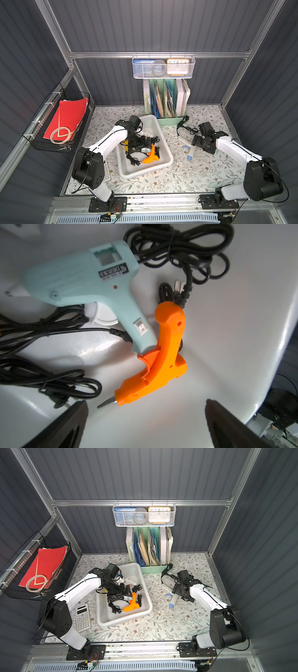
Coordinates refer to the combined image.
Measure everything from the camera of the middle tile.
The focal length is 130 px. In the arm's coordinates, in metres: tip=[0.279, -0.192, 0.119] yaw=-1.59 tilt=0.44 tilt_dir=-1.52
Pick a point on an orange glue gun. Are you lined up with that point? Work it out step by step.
Orange glue gun: pixel (161, 367)
Spot straight below the gripper: (114, 344)
Gap right in the image: about 0.039 m
Gap up in the image: about -0.007 m
Image right, in the arm's axes = (cos(yaw), sin(yaw)) = (cos(-1.59), sin(-1.59)) = (-0.019, -1.000)
Image up, in the arm's axes = (-sin(yaw), cos(yaw)) = (1.000, -0.019)
Move = gap right * image right + gap up * image up = 0.039 * (-0.019, -1.000) + (-0.007) * (1.000, -0.019) = (-0.008, -0.039) m
New position = tip + move = (0.279, -0.192) + (-0.008, -0.039) = (0.271, -0.231) m
Length of the move = sqrt((-0.008)^2 + (-0.039)^2) = 0.040 m
Lined up (within 0.02 m)? 0.040 >= 0.02, so no
